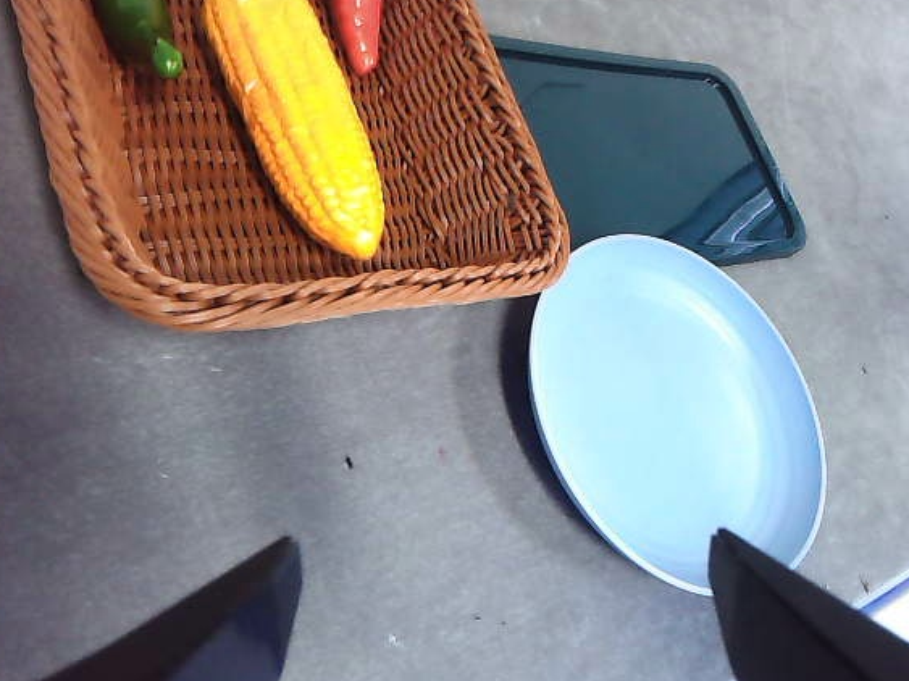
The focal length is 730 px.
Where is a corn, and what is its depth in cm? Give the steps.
Pixel: (297, 110)
Edges: (253, 140), (350, 96)
Size in the image = sqrt((350 - 253)**2 + (140 - 96)**2) = 107 px
Physical size ~ 4.4 cm
Distance = focal length * physical size / size in the image = 730 * 4.4 / 107 = 30.0 cm
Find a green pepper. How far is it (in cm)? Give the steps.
Pixel: (138, 21)
Edges: (109, 41), (170, 21)
Size in the image = sqrt((170 - 109)**2 + (41 - 21)**2) = 64 px
Physical size ~ 2.6 cm
Distance = focal length * physical size / size in the image = 730 * 2.6 / 64 = 29.7 cm
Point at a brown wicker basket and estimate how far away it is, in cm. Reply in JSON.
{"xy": [110, 231], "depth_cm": 22.8}
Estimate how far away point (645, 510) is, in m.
0.374
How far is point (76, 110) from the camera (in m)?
0.239
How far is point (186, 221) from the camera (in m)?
0.300
